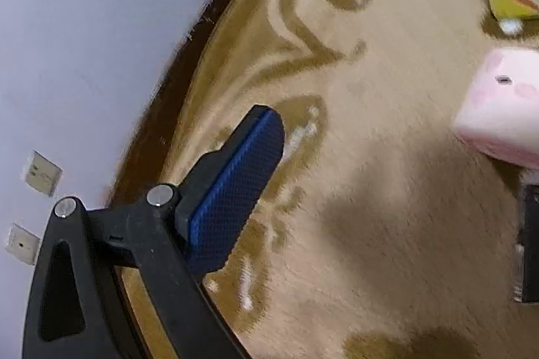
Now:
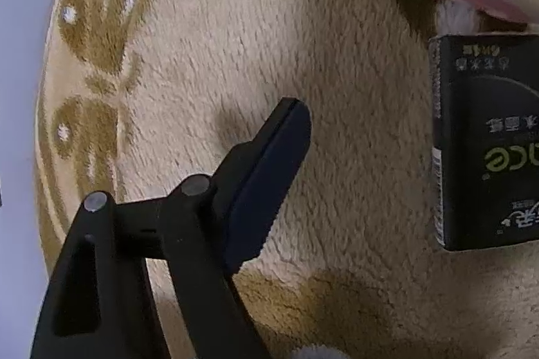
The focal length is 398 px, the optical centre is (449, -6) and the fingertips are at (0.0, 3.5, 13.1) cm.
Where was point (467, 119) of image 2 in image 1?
[537, 227]
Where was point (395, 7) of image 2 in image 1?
[495, 172]
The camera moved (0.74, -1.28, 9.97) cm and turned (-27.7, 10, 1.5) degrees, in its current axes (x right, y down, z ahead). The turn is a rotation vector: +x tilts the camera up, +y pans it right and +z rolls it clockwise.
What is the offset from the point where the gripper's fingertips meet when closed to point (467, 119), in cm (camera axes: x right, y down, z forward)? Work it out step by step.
Same point in image 1: (537, 227)
Lens distortion: too large to triangulate
Depth by eye ≈ 10.3 cm
Right of the camera ≈ 0.5 cm
Down from the camera ≈ 3.4 cm
Offset = (right, down, depth) - fingertips = (0.5, 3.4, 10.3) - (0.0, 3.5, 13.1) = (0.5, -0.1, -2.8) cm
Between the fingers? maybe
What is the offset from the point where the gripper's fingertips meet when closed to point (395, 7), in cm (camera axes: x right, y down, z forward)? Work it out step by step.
Same point in image 1: (495, 172)
Lens distortion: too large to triangulate
Depth by eye ≈ 13.9 cm
Right of the camera = (x - centre x) × depth / focal length = (395 - 449) × 13.9 / 398 = -1.9 cm
Down from the camera = (y - centre y) × depth / focal length = (7 - (-6)) × 13.9 / 398 = 0.5 cm
Offset = (right, down, depth) - fingertips = (-1.9, 0.5, 13.9) - (0.0, 3.5, 13.1) = (-1.9, -3.0, 0.8) cm
Between the fingers? no
